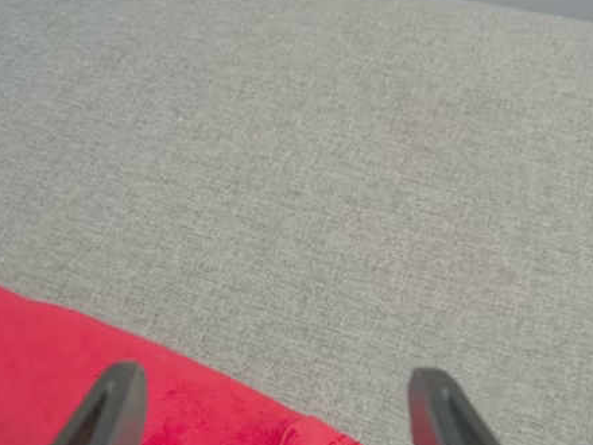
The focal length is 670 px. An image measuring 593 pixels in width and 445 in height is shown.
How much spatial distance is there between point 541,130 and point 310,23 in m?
0.141

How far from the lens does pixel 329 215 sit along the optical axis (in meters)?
0.292

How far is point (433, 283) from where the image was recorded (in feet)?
0.884

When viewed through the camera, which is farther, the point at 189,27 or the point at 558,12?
the point at 558,12

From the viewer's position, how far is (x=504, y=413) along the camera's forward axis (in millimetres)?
236

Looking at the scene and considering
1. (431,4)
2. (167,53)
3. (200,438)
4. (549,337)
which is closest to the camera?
(200,438)

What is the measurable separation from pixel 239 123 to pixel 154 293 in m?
0.103

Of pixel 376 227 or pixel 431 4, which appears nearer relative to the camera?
pixel 376 227

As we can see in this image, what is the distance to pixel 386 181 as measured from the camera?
0.305m

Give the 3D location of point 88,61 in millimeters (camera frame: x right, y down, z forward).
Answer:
(-111, -85, 361)

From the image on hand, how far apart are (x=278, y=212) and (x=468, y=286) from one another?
8.5cm

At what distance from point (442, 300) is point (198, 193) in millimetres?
115

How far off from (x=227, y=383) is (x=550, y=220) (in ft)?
0.517

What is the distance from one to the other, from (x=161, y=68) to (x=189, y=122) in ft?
0.151

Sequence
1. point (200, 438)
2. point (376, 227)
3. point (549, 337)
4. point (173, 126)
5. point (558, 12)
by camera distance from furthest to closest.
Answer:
1. point (558, 12)
2. point (173, 126)
3. point (376, 227)
4. point (549, 337)
5. point (200, 438)

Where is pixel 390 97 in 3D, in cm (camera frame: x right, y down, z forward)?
(4.6, -6.0, 34.4)

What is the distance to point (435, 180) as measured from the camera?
30.6 centimetres

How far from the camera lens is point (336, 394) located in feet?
0.782

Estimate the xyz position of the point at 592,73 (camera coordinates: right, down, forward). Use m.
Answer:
(0.153, -0.076, 0.369)

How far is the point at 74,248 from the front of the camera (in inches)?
10.99

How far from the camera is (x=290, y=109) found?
0.336 m

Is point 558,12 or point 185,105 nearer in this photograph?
point 185,105

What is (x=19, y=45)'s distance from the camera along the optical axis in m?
0.370
